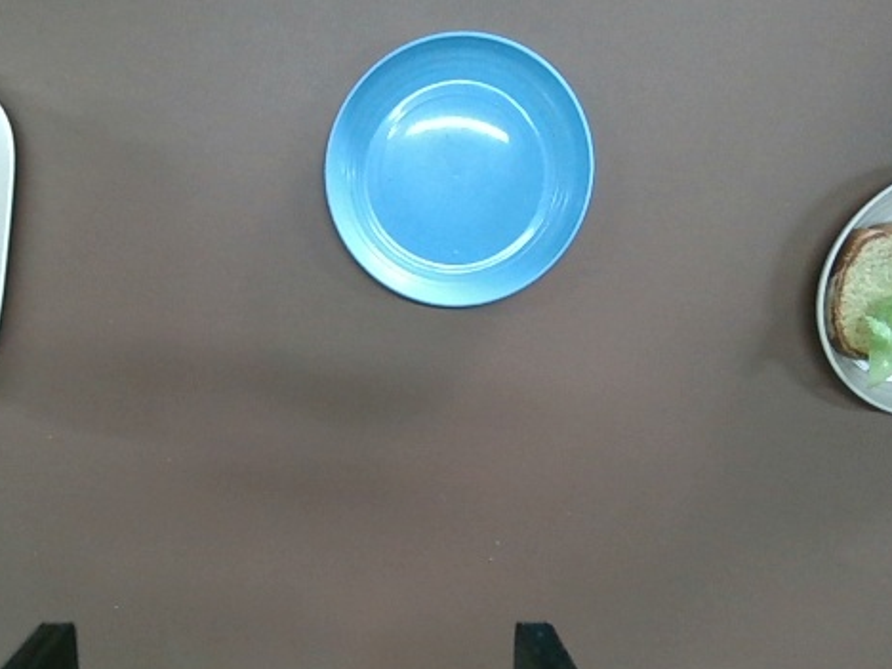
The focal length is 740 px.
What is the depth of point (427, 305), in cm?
59.8
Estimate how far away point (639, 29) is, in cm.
54.8
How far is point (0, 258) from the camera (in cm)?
57.7
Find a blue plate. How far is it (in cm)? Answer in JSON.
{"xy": [460, 151], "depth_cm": 56.5}
